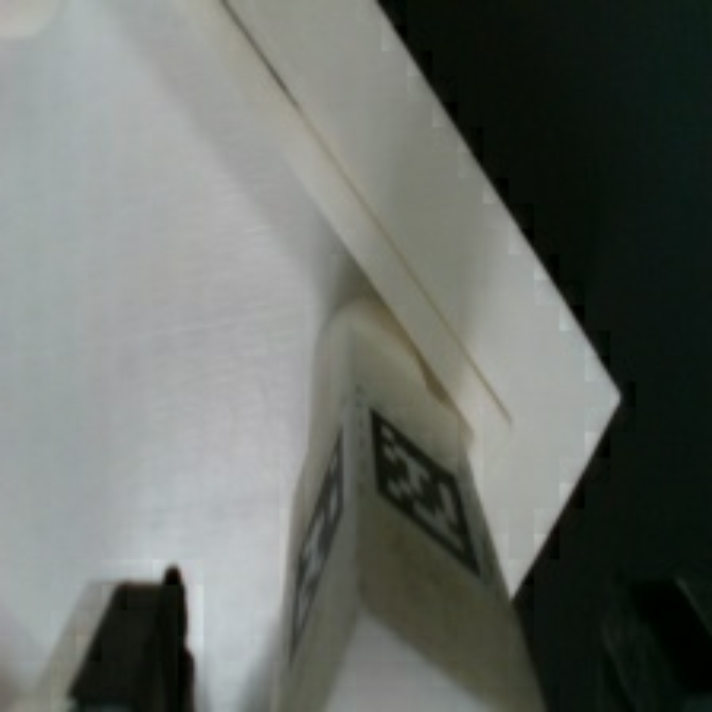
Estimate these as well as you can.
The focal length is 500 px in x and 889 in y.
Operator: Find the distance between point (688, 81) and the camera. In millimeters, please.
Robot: 143 mm
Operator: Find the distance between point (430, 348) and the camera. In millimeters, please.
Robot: 125 mm
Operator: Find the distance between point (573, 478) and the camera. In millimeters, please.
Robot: 134 mm
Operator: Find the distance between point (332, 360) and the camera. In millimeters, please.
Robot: 127 mm
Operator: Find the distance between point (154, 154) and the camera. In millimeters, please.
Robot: 137 mm
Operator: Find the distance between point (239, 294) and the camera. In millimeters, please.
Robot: 145 mm
